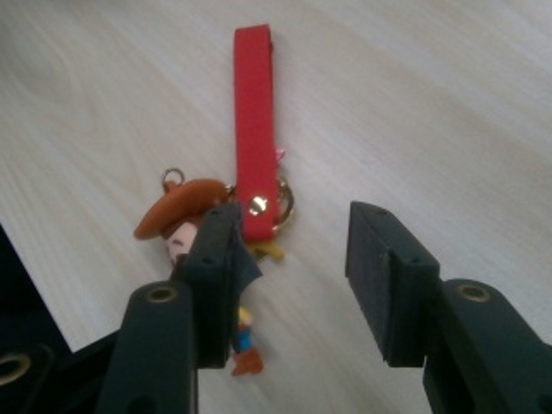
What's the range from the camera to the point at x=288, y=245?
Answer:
approx. 15.4 cm
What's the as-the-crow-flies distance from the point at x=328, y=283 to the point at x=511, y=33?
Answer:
approx. 13.8 cm
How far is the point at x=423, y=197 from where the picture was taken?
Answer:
approx. 15.2 cm
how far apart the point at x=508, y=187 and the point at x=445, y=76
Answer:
approx. 5.6 cm
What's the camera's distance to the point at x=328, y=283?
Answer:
approx. 14.7 cm
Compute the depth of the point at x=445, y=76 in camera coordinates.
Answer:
approx. 16.8 cm
